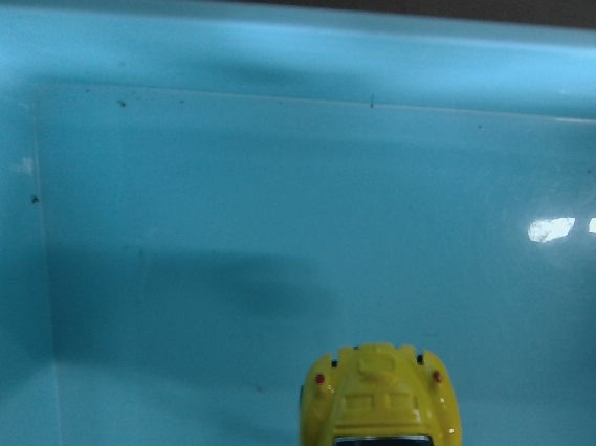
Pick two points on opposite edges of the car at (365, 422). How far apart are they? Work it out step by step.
Actual size: about 4.3 cm
Opposite edges: (300, 422), (459, 422)
Size in pixels = 459 - 300 = 159 px
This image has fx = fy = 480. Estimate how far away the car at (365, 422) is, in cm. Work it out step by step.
Depth = focal length * actual size / size in pixels = 480 * 4.3 / 159 = 13.0 cm
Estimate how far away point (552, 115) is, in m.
0.194
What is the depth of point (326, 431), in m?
0.125
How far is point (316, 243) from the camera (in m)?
0.207
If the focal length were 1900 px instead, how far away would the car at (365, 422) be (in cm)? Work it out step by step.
Depth = focal length * actual size / size in pixels = 1900 * 4.3 / 159 = 51.4 cm
